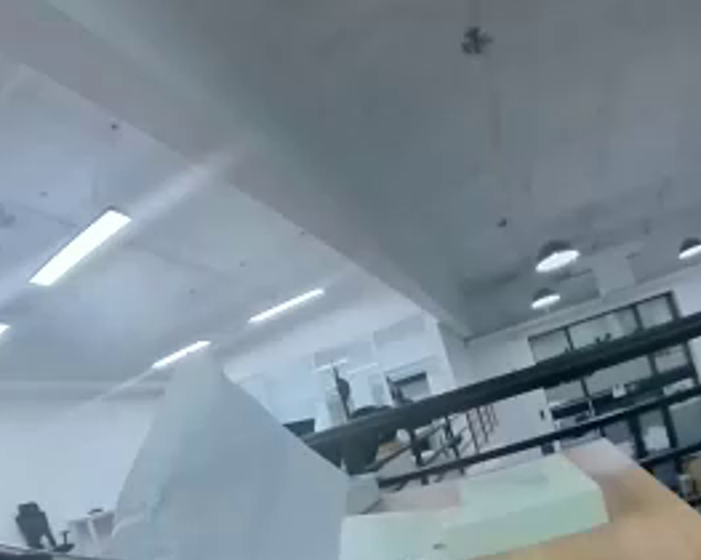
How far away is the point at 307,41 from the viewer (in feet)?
8.52

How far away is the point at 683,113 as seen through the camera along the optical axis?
3.60m

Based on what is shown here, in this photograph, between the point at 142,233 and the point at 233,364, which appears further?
the point at 233,364

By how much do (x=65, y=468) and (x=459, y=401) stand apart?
19.961ft

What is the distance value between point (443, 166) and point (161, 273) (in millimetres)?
3265

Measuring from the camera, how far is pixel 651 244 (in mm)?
5645

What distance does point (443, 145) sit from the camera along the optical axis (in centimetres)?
370.1

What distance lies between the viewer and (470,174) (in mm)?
4143

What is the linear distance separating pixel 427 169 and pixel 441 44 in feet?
4.16

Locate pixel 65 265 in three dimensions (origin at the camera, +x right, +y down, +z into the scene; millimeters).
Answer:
(-2276, -196, 3019)

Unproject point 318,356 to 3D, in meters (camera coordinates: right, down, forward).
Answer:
(-0.485, 1.102, 5.898)

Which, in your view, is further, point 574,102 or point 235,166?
point 574,102

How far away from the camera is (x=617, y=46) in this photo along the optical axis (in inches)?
115.99

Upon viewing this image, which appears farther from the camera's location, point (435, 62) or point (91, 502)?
point (91, 502)

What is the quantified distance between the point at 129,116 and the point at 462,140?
298.2 cm

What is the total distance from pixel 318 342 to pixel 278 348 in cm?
69.9

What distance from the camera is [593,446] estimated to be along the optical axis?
90.5cm

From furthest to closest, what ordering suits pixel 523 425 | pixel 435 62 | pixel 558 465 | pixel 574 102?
pixel 523 425 → pixel 574 102 → pixel 435 62 → pixel 558 465

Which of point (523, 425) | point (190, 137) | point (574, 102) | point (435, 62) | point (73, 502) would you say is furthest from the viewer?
point (523, 425)

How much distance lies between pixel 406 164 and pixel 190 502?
150.20 inches

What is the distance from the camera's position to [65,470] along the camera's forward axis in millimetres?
4785

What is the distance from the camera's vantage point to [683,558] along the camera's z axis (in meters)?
0.28

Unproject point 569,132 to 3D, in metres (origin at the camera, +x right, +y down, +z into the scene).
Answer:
(2.181, -1.616, 3.805)
